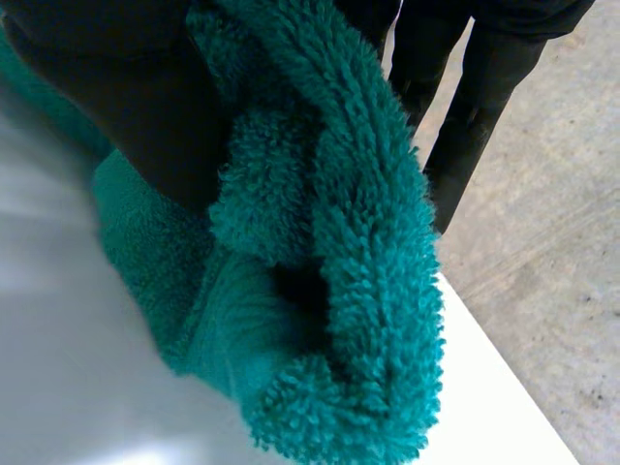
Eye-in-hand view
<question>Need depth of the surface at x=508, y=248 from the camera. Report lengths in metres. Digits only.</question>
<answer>0.633</answer>
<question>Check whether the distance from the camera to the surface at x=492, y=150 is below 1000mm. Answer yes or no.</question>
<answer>yes</answer>
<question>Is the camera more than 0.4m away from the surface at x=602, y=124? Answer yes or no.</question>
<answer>yes</answer>
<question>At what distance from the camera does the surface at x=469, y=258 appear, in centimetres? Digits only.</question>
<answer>66.5</answer>
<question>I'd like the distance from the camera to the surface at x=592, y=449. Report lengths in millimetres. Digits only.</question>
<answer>523</answer>
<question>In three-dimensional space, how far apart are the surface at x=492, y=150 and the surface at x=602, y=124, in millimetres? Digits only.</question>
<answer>159</answer>
